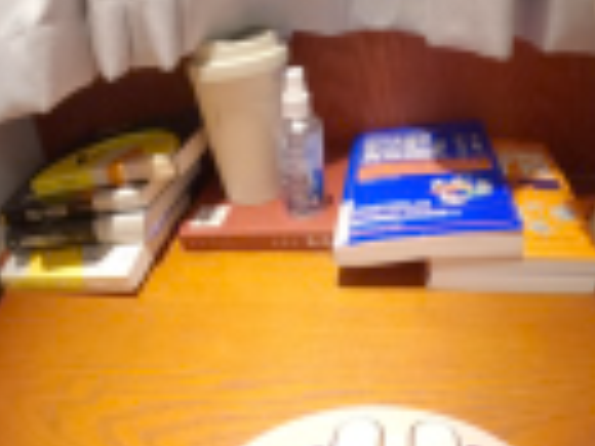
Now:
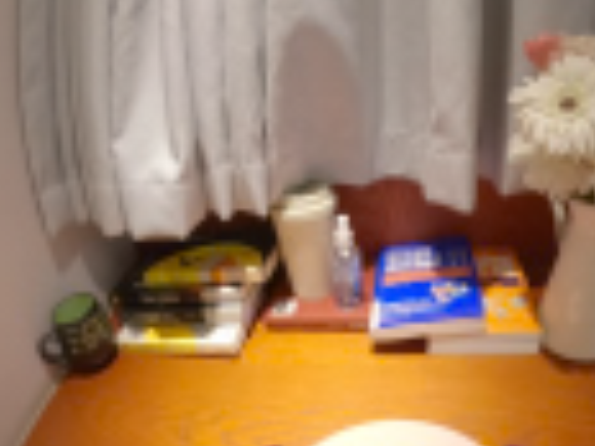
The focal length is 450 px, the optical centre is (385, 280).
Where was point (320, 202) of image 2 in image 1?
[262, 50]
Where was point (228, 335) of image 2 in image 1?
[125, 260]
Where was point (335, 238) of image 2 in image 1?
[285, 104]
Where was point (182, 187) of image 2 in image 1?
[44, 30]
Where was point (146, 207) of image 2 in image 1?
[2, 73]
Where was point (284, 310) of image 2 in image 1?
[209, 220]
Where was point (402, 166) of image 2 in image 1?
[391, 14]
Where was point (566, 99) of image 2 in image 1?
out of view
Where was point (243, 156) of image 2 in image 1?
out of view
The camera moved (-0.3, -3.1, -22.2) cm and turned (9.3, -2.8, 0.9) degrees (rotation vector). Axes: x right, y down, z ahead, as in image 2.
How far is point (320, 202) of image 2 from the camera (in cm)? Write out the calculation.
In image 1: (262, 50)
Lens distortion: too large to triangulate
Depth ≈ 57.8 cm
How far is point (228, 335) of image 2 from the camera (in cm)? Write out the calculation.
In image 1: (125, 260)
Lens distortion: too large to triangulate
Depth ≈ 59.3 cm
